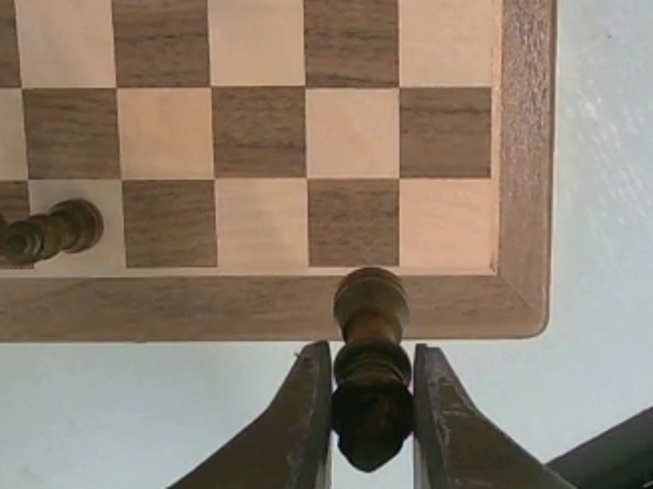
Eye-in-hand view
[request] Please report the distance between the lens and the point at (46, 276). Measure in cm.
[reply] Roughly 26.7cm
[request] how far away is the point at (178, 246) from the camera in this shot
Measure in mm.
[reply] Roughly 264mm
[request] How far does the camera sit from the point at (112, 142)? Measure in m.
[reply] Roughly 0.260m
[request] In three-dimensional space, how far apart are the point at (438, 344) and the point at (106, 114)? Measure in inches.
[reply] Roughly 5.6in
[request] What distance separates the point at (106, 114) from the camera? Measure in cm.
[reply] Roughly 25.8cm
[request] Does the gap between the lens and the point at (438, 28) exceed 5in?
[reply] Yes
